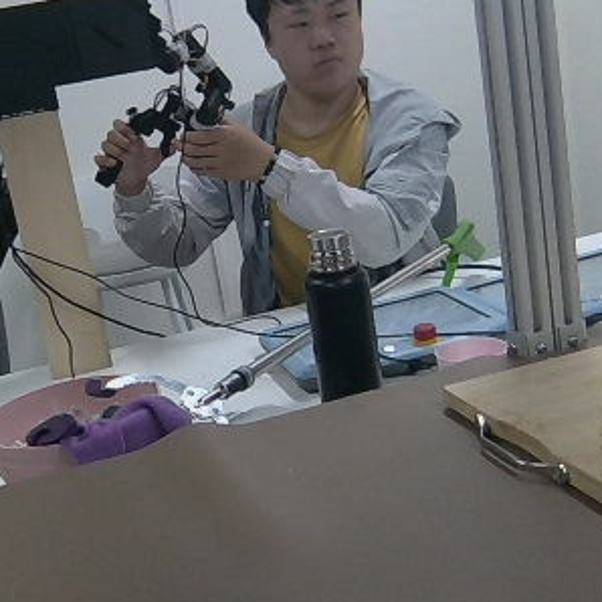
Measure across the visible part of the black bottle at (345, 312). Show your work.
True span ≈ 6.8 cm
Endpoints: (309, 318), (373, 308)
Span in pixels = sqrt((373 - 309)^2 + (318 - 308)^2) = 65 px
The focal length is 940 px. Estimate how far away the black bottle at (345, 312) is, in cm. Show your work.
Distance = focal length * true span / span in pixels = 940 * 6.8 / 65 = 98.3 cm
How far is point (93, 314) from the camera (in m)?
1.411
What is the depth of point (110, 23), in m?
1.343
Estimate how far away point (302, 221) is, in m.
1.509
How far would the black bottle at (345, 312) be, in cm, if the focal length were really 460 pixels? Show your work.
Distance = focal length * true span / span in pixels = 460 * 6.8 / 65 = 48.1 cm
